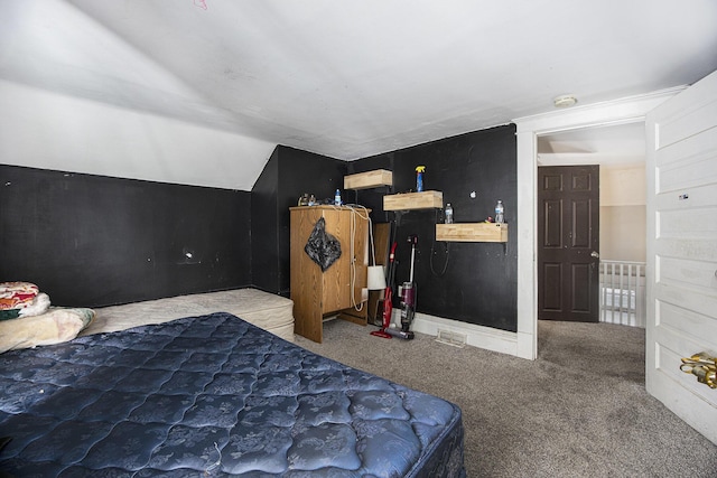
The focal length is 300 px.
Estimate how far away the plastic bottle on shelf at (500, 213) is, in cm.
303.0
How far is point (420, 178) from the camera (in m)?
3.61
